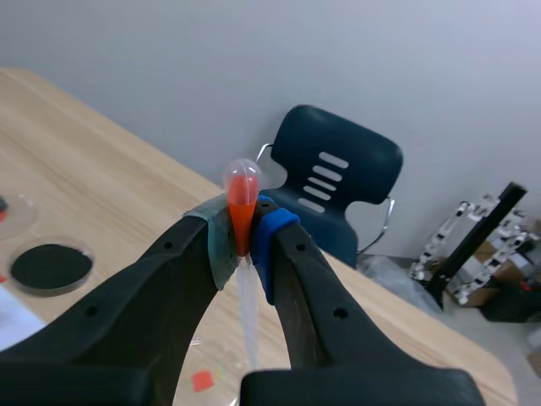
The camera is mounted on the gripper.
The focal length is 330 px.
Q: The dropper near (241,195) is how far from the camera, in centimeters?
A: About 10.9 cm
Q: Pixel (387,282) is how far from the camera, in centimeters?
A: About 173.9 cm
Q: Pixel (77,260) is how far from the camera, in centimeters?
A: About 42.0 cm
Q: Pixel (507,159) is how far from the camera, in centimeters?
A: About 145.9 cm
Q: Pixel (245,70) is how far from the camera, in centimeters?
A: About 113.3 cm
